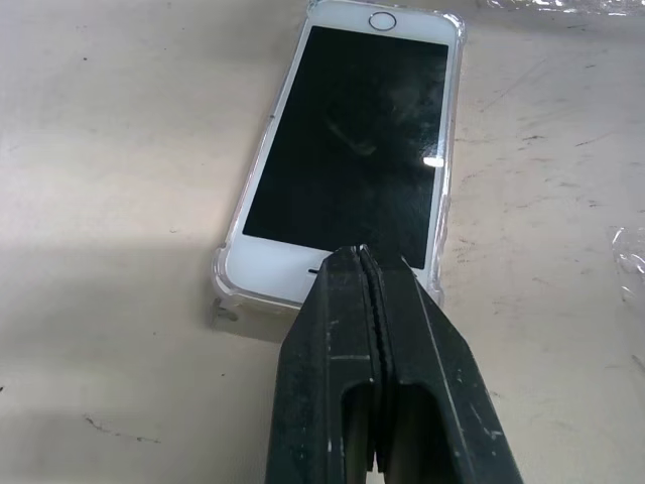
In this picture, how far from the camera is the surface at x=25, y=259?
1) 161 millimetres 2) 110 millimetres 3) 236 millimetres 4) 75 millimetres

2

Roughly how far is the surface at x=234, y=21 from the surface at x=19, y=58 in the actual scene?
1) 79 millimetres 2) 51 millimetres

1

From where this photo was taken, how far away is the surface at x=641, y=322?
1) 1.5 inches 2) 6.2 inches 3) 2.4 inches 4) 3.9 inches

4

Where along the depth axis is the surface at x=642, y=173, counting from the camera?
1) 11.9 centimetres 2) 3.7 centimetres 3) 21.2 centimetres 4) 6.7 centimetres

1

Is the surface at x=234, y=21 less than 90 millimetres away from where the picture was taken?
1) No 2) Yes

1

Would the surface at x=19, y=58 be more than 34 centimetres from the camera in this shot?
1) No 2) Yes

1

